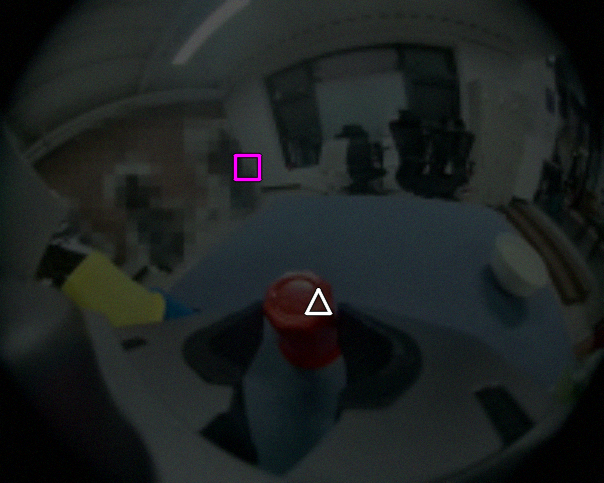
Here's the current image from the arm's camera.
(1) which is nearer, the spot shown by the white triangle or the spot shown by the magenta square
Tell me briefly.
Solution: Closer: the spot shown by the white triangle
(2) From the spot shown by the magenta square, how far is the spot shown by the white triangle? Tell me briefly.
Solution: 3931 mm or so.
